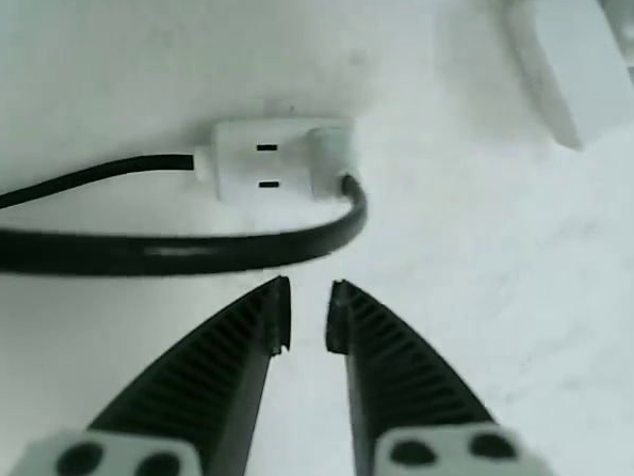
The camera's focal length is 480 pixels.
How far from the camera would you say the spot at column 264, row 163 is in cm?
~17.1 centimetres
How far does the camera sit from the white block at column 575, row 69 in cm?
~14.8 centimetres
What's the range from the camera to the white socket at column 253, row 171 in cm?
~17.1 centimetres
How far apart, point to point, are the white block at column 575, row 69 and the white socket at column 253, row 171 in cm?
~10.7 centimetres
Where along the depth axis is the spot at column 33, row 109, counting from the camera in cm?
~16.9 centimetres
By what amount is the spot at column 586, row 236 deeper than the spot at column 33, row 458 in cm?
~11.6 centimetres
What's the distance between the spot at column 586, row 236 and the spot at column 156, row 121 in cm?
~16.6 centimetres
